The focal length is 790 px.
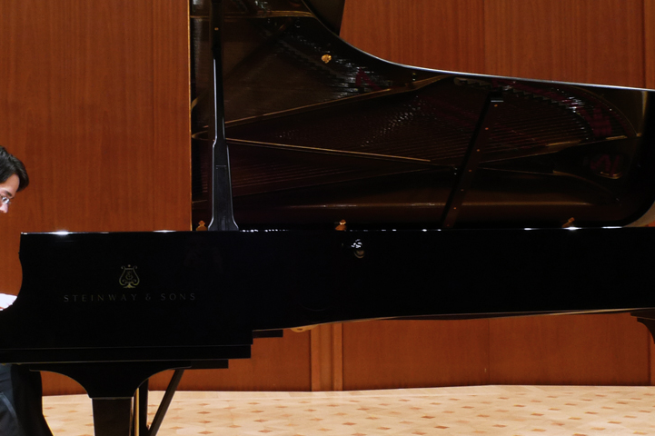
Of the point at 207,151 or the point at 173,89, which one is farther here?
the point at 173,89

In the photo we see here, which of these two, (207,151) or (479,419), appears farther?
(479,419)

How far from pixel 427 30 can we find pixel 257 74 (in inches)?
120

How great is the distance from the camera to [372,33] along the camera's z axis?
5228 millimetres

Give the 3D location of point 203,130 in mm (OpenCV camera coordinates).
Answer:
(-382, -270, 2417)

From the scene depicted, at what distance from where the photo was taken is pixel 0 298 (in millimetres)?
2383

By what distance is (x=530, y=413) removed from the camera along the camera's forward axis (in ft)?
14.4

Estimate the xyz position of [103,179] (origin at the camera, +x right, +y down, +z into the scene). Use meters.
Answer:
(-1.44, -0.25, 4.98)

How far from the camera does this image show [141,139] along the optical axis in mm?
5030

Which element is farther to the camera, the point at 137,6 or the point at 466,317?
the point at 137,6

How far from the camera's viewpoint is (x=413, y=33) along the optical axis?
5.28 metres

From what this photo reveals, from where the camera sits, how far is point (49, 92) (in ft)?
16.2

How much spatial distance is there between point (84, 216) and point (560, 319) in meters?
3.15

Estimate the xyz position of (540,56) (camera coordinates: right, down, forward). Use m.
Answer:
(1.37, -1.04, 5.35)

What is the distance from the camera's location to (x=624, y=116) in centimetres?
290

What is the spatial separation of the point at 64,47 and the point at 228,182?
3.25 m

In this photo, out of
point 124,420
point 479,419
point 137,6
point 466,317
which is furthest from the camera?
point 137,6

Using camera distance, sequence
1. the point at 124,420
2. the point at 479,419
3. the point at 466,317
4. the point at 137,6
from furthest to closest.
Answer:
the point at 137,6 → the point at 479,419 → the point at 466,317 → the point at 124,420

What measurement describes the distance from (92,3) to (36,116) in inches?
32.1

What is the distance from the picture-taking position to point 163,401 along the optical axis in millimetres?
2452

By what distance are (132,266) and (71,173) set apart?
10.5ft

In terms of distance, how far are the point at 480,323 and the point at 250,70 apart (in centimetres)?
326

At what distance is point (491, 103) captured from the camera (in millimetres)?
2699
